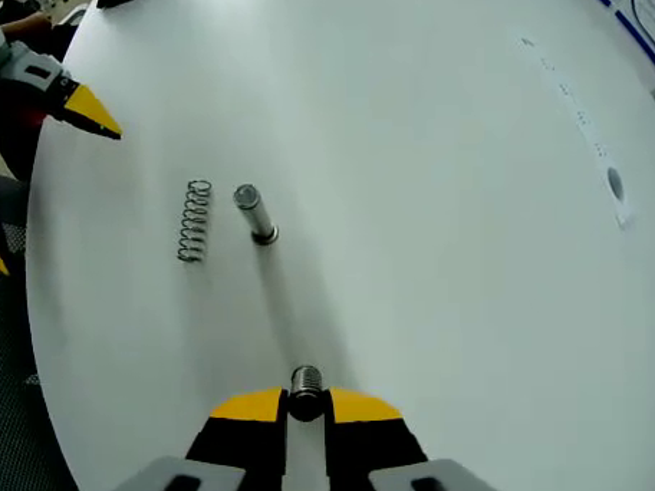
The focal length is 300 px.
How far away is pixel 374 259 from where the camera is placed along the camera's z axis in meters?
0.186

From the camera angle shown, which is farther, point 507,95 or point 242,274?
point 507,95

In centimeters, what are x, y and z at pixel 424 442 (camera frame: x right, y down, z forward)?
(6.5, 12.7, 15.9)

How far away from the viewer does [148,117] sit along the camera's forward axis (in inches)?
8.00

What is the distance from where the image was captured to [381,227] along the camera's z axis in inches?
7.53

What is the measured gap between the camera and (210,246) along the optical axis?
0.181 m

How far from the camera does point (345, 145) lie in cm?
20.4

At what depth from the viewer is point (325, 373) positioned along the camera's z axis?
0.167 metres

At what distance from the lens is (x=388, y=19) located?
0.817 feet

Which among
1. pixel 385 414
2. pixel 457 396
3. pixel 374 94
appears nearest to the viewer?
pixel 385 414

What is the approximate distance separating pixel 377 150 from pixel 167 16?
0.299 meters

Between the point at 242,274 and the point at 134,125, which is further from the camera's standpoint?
the point at 134,125

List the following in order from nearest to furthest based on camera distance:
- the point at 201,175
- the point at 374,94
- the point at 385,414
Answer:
the point at 385,414, the point at 201,175, the point at 374,94

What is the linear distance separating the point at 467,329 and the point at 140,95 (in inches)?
12.66

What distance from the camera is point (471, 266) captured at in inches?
7.45

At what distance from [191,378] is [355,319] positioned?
108 mm

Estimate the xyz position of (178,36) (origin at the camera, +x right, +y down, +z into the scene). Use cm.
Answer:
(-14.9, -21.8, 23.0)

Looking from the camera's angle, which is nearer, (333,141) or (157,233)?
(157,233)

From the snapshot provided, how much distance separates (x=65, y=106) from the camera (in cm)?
12.0

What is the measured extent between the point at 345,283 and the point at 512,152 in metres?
0.183

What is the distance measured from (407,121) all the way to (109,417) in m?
0.311

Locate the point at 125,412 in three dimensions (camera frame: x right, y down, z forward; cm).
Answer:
(-13.5, 11.5, 14.9)

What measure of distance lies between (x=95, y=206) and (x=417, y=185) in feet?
0.789
